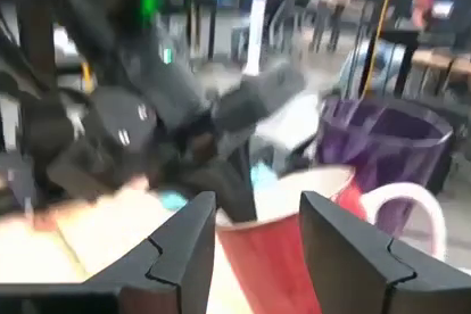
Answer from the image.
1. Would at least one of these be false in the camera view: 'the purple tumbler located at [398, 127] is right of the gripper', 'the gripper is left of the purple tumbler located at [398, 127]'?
No.
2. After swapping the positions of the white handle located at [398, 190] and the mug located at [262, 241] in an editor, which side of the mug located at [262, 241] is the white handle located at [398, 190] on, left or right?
Left.
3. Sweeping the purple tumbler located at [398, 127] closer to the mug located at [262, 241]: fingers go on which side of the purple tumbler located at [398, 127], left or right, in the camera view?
Right.
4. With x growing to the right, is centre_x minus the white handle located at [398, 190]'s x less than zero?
Yes.
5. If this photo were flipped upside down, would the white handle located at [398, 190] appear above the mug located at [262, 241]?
No.
